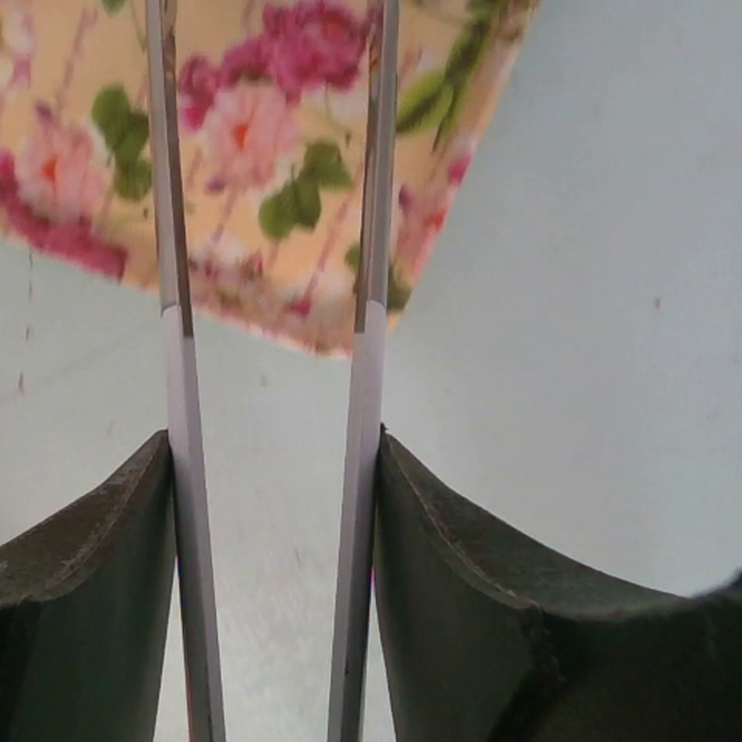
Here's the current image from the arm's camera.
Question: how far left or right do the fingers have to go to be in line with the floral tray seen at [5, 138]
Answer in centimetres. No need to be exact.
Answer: It's 9 cm to the left.

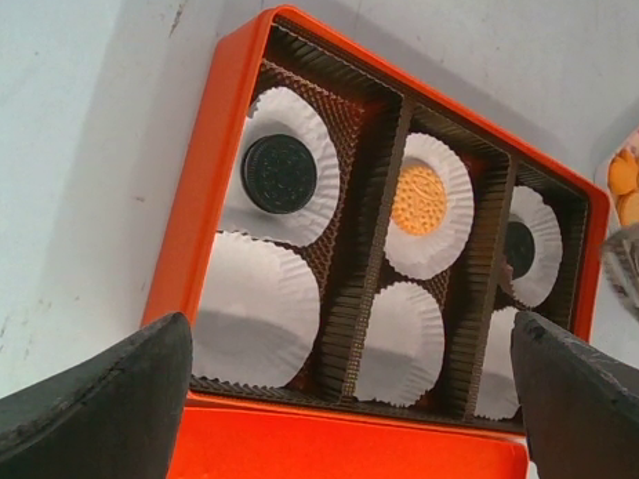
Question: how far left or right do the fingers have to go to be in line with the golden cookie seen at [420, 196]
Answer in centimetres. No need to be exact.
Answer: It's 5 cm to the right.

